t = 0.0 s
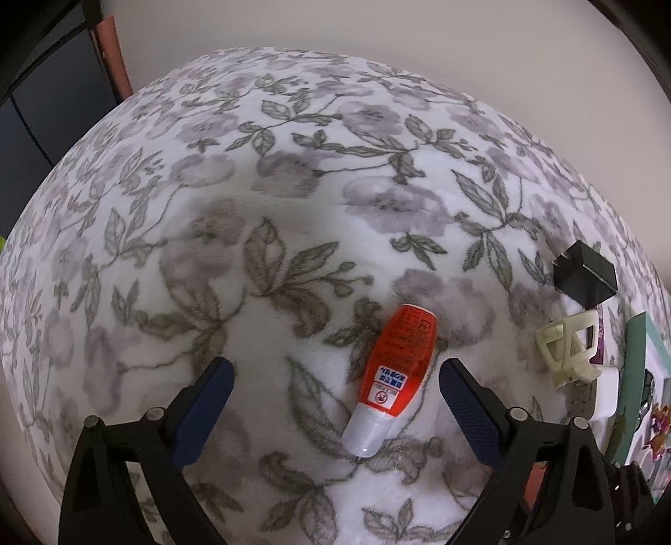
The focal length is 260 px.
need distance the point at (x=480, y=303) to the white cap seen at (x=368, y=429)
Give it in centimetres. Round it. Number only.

10

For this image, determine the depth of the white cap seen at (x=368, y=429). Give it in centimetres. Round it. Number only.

10

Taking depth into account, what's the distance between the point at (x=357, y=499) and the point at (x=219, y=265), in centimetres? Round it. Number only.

15

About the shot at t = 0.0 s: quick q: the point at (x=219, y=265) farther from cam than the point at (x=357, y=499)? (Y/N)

Y

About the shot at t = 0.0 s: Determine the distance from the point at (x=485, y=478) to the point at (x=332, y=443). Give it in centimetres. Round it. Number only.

10

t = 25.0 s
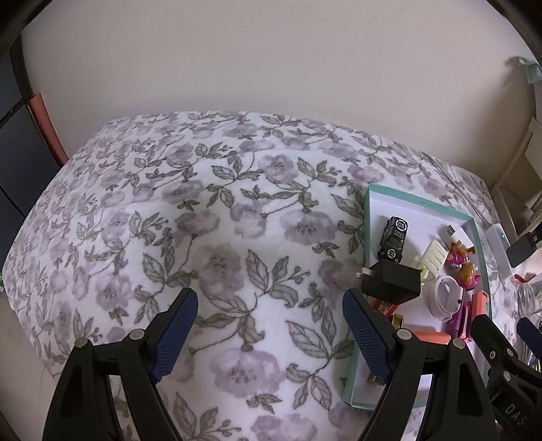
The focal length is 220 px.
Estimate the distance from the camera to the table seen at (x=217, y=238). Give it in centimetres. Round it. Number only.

28

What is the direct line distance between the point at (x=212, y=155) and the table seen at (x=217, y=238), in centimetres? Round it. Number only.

19

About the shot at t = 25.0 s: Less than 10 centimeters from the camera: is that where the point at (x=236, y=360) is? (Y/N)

N

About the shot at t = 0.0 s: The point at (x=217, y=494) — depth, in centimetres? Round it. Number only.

9

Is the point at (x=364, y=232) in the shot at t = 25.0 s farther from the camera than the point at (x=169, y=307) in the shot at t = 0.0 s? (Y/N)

Y

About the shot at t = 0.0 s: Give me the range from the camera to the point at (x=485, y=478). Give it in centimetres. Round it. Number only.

10

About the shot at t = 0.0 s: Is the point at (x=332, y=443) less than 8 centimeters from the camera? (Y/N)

N

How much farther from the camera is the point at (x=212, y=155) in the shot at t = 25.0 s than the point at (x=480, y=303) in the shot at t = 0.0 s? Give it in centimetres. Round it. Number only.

25

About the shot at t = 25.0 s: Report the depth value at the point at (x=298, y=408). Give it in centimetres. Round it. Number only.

16

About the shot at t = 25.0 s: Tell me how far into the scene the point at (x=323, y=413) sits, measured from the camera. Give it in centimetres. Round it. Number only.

15

